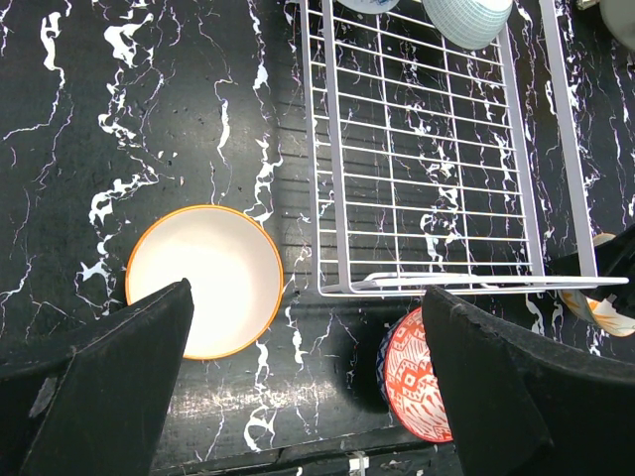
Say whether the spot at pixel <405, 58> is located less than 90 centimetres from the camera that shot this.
yes

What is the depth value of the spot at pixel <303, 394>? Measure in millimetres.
about 346 millimetres

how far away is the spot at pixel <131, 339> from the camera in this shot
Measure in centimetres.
about 10 centimetres

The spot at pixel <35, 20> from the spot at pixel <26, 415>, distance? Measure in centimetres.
about 37 centimetres

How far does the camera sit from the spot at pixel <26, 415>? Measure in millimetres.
about 63 millimetres

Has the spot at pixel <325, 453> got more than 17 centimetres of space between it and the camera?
yes

